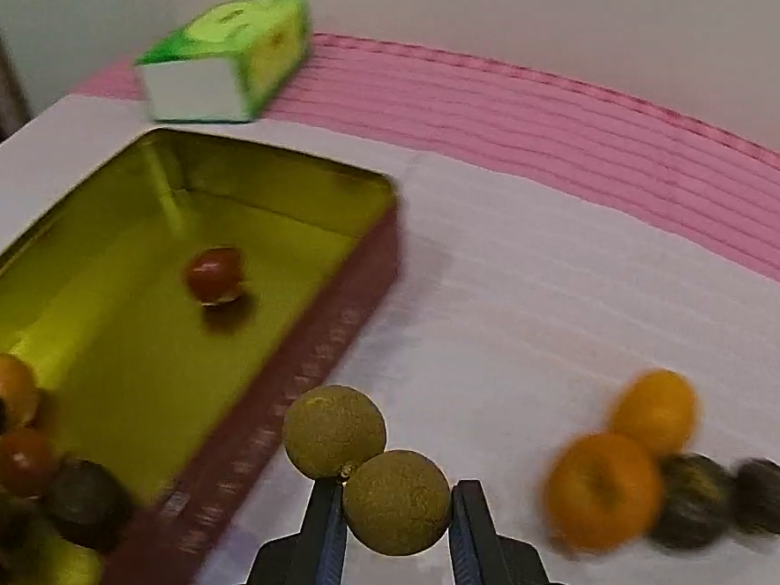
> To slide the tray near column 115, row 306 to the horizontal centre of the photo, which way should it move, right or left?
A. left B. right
B.
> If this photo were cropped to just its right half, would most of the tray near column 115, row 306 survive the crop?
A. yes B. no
B.
